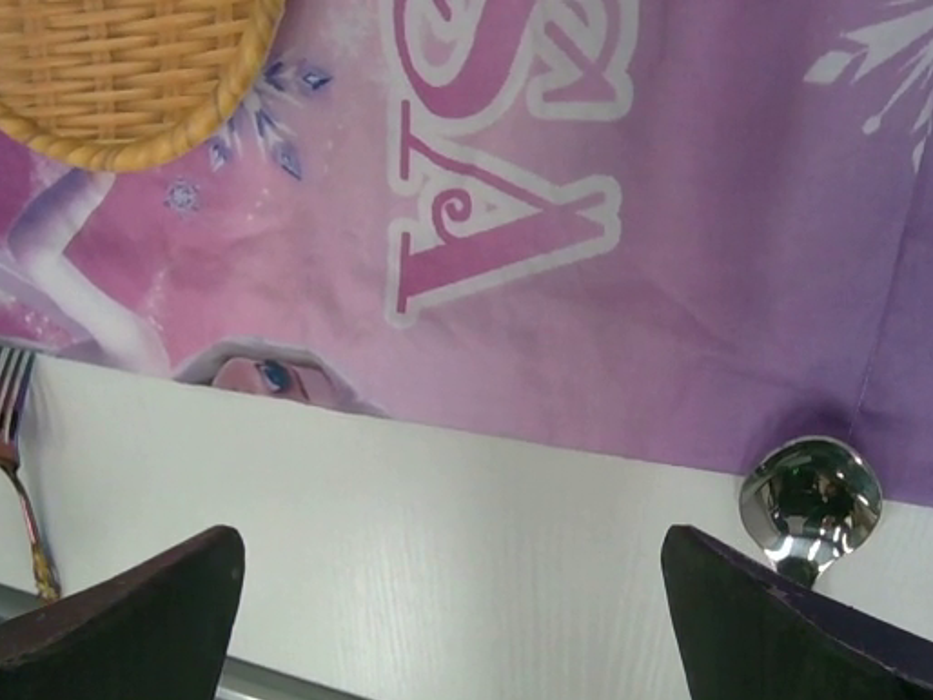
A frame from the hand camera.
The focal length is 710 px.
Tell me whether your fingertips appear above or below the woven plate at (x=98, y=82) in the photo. Below
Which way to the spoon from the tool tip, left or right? right
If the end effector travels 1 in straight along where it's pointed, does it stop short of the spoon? Yes
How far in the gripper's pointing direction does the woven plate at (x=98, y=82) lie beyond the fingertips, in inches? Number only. 6.7
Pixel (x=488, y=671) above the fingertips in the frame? No
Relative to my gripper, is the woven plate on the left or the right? left
